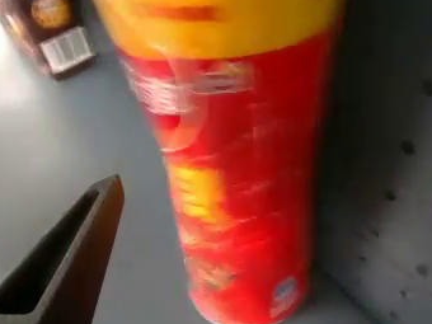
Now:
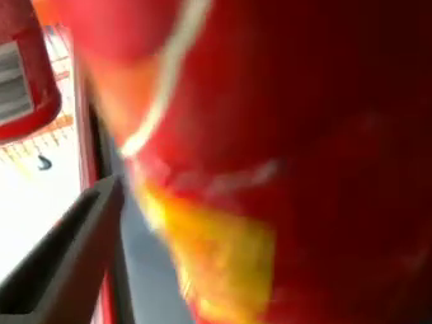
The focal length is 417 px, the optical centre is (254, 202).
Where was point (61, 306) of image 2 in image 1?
on the gripper
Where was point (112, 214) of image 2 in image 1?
on the gripper
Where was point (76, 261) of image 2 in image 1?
on the gripper
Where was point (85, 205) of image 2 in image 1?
on the gripper
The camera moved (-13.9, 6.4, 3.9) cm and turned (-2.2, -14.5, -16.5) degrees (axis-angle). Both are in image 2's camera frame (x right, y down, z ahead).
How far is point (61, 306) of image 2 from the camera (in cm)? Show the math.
Match in image 1: it moves with the camera, so can't triangulate
Depth by eye ≈ 8.2 cm
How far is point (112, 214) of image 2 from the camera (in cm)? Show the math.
Match in image 1: it moves with the camera, so can't triangulate
Depth by eye ≈ 11.3 cm
